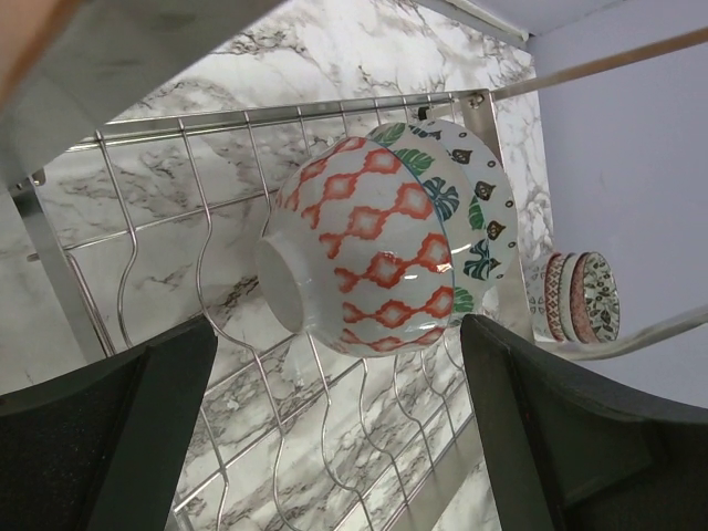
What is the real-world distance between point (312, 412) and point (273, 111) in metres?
0.21

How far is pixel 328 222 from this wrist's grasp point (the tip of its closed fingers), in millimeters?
48

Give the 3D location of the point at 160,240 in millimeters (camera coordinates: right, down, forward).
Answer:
(-108, -17, 237)

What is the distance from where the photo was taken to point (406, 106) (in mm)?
418

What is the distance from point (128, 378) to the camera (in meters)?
0.09

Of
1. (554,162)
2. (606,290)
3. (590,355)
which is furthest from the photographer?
(554,162)

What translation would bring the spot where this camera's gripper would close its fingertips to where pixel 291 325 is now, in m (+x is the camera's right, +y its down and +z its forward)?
(-0.024, 0.007, 0.056)

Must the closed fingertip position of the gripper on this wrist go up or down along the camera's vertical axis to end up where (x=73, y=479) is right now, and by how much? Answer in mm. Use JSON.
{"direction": "down", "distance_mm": 18}

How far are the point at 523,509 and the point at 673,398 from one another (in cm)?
78.9

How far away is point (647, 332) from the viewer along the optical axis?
37.5 cm

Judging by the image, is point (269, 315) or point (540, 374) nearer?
point (540, 374)

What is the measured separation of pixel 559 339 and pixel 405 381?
250mm

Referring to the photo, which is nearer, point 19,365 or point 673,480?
point 673,480

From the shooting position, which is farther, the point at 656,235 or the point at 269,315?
the point at 656,235

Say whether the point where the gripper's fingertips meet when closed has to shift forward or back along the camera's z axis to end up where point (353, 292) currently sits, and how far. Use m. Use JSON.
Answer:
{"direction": "forward", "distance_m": 0.029}

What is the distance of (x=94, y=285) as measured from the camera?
8.35 inches

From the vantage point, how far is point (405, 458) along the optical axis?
1.304 ft

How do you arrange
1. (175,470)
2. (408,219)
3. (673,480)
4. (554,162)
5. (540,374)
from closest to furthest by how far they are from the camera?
(673,480) → (540,374) → (175,470) → (408,219) → (554,162)

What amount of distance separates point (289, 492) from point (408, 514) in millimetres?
153

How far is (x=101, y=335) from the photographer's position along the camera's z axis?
21.3 cm

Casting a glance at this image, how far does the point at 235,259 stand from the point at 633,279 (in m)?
0.68

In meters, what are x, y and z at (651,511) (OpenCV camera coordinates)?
(0.041, 0.034, 0.060)

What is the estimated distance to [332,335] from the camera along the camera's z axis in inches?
7.76

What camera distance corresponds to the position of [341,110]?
35.0 centimetres

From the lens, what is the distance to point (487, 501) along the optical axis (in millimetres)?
516

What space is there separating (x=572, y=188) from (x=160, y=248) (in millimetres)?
698

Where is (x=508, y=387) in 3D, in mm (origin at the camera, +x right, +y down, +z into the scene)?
(37, 29, 107)
